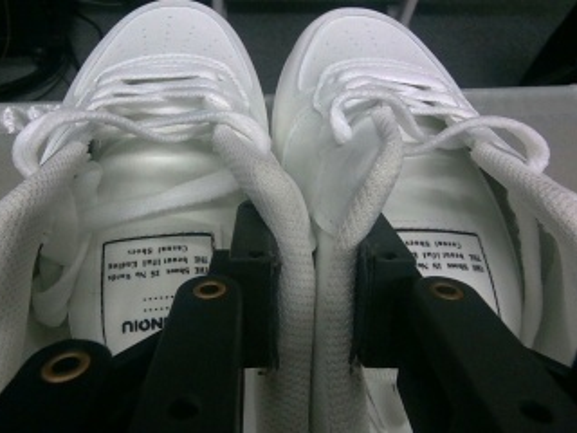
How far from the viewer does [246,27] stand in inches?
59.61

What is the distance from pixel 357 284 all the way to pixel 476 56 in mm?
1744

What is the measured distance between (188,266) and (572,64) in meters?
1.473

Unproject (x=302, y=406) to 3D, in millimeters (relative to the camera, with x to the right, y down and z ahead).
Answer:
(3, 42, 86)

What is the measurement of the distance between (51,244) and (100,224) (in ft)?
0.061

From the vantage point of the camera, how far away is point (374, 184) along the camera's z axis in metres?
0.093

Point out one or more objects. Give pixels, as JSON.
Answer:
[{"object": "white sneakers", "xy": [283, 170]}]

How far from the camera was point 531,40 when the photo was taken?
1.627 meters

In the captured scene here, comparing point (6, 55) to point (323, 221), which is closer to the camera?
point (323, 221)

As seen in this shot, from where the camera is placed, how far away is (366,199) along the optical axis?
0.301ft

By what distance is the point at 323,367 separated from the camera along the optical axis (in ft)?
0.279

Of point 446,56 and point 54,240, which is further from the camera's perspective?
point 446,56

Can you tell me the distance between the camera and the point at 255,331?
3.15 inches

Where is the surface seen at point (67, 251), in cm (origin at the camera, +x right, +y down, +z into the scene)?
(-6.6, 1.1, 11.3)

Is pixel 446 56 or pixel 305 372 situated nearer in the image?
pixel 305 372

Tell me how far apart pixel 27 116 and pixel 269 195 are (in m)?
0.206

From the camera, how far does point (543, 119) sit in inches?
10.72

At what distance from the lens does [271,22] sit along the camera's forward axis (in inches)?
60.95
